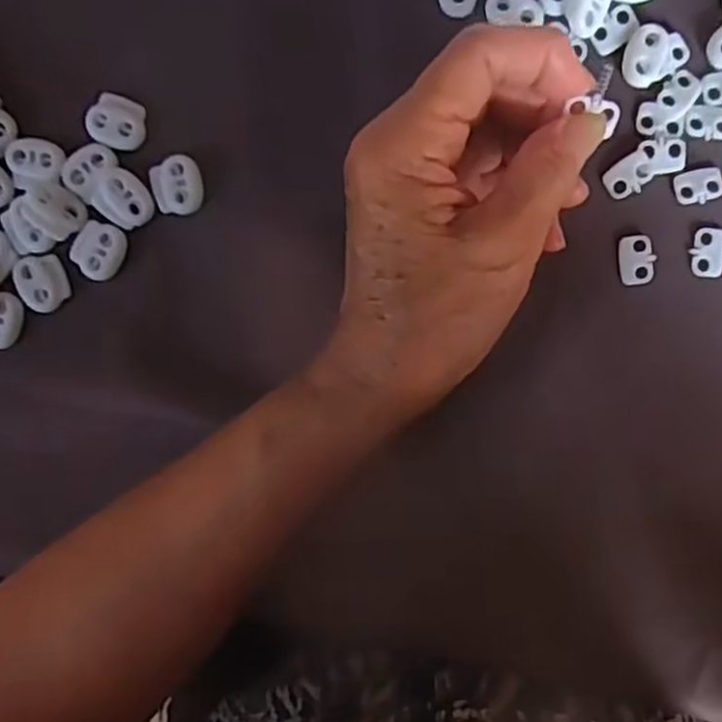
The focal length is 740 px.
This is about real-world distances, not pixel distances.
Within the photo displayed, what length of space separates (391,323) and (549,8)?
0.147 metres

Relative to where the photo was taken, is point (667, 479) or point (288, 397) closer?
point (288, 397)

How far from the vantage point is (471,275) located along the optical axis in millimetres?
224

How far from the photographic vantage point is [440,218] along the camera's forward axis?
22.8 centimetres

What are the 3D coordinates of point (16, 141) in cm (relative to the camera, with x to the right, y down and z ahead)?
(-13.1, -8.3, 31.1)

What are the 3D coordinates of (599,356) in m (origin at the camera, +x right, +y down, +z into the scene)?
(0.097, -0.001, 0.289)

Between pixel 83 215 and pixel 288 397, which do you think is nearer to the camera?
pixel 288 397

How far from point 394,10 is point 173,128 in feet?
0.317

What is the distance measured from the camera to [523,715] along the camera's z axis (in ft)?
0.945

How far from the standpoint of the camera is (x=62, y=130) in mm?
310

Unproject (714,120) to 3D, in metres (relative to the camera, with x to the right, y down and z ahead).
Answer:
(0.138, -0.091, 0.282)

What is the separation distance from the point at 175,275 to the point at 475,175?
12.6cm

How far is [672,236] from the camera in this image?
28.5 centimetres

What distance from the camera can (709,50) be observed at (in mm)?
281

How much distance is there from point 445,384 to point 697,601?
0.148 metres

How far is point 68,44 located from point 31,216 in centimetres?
6.7

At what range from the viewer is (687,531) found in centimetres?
28.6

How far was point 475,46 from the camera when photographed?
8.82 inches

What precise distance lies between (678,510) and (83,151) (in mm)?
276

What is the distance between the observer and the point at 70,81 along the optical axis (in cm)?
31.0
